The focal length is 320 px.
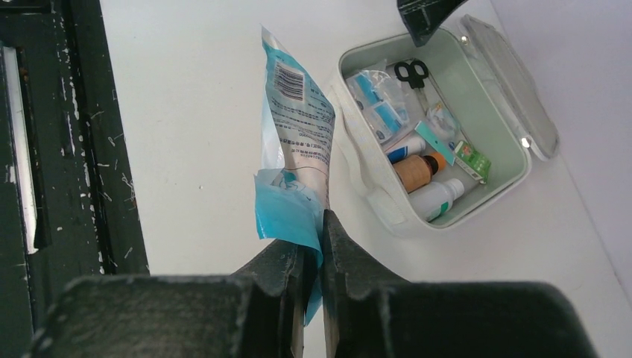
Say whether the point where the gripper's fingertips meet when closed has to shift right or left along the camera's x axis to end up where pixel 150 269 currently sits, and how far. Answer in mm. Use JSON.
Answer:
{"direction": "left", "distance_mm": 178}

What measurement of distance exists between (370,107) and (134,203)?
314 millimetres

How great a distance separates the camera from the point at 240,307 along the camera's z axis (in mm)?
32

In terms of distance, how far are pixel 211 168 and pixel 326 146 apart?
0.263 m

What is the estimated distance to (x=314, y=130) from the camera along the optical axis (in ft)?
0.534

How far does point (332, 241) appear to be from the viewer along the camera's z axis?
102mm

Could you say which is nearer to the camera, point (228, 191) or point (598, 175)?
point (228, 191)

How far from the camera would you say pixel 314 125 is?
0.542 feet

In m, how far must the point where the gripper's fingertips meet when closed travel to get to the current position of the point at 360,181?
0.259

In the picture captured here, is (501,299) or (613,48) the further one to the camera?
(613,48)

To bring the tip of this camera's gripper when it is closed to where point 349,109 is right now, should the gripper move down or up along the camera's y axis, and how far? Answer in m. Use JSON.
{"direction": "up", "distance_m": 0.101}

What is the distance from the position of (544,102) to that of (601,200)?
202mm

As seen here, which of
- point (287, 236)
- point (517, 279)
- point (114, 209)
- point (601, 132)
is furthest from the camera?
point (601, 132)

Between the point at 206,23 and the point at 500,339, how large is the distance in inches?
19.71

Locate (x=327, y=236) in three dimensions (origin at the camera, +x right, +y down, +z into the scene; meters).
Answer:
(0.003, 0.019, 0.107)

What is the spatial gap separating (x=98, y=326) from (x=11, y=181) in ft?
1.335

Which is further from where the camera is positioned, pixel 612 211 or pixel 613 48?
pixel 612 211

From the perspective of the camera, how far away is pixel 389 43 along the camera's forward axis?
0.434m

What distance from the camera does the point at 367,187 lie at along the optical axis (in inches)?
15.67

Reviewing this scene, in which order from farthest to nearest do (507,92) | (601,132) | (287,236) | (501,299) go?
(601,132) → (507,92) → (287,236) → (501,299)

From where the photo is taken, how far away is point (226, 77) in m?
0.427

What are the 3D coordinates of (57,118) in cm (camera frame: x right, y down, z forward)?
(-28.9, -6.6, 34.9)

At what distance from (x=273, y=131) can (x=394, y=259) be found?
0.341m

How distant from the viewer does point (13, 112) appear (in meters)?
0.337

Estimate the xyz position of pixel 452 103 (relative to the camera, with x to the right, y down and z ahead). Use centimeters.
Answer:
(21.6, -12.2, 51.5)

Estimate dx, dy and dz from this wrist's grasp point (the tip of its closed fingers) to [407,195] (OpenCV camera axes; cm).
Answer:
(10.2, 0.2, 21.5)

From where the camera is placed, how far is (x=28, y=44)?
361mm
